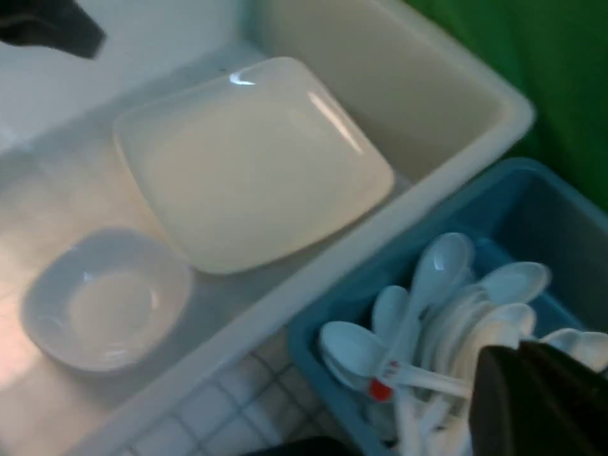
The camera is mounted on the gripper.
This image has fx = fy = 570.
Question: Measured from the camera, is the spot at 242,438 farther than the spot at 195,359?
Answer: Yes

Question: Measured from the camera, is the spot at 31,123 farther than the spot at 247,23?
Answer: No

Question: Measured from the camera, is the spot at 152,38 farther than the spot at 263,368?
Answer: Yes

